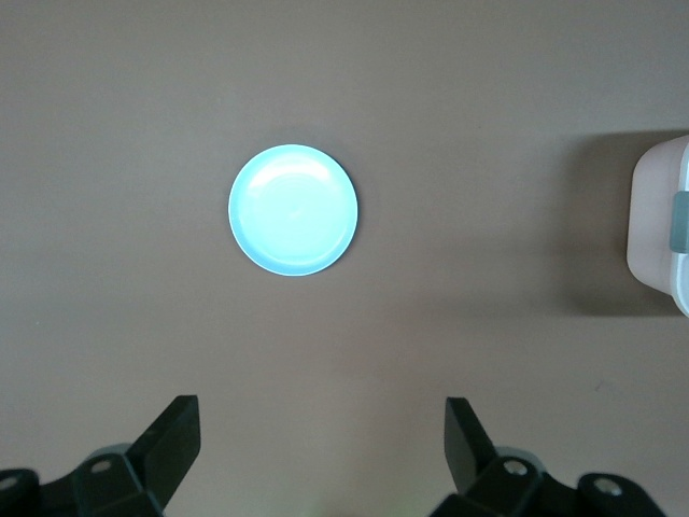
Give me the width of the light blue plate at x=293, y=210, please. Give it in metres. Close to 0.184 metres.
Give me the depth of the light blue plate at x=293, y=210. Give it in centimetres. It's about 60.3 centimetres away.
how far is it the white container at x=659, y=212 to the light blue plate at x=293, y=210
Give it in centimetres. Approximately 46.3 centimetres.
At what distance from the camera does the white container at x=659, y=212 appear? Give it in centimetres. Somewhere near 49.0 centimetres.
